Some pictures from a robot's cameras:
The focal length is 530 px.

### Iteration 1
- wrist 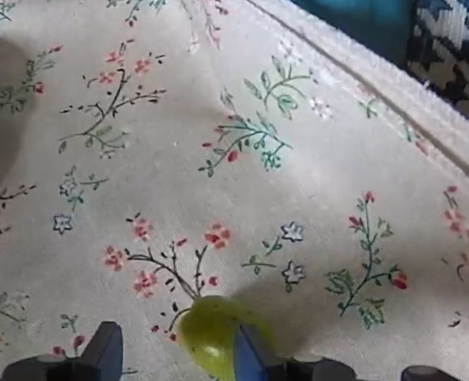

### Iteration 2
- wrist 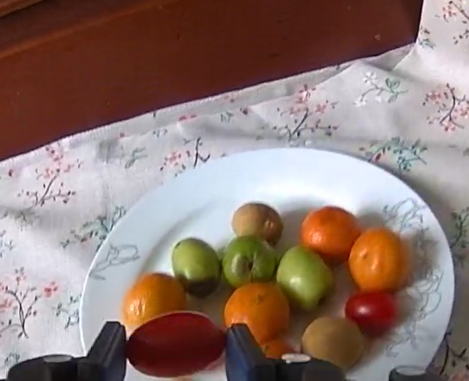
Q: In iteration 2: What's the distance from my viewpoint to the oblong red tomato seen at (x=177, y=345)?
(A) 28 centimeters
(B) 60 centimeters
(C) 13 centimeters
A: C
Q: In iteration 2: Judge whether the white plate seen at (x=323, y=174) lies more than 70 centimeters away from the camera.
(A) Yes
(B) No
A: B
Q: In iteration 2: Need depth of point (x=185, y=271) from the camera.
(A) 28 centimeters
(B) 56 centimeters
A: A
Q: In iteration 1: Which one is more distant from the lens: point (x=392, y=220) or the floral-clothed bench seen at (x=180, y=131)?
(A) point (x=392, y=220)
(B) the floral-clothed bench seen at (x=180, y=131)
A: B
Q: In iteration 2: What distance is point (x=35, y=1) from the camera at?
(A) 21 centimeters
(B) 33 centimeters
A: B
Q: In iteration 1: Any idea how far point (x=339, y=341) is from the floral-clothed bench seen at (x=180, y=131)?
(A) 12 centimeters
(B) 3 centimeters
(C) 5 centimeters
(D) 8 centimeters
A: A
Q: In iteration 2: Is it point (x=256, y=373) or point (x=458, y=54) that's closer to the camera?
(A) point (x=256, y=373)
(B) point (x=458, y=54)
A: A
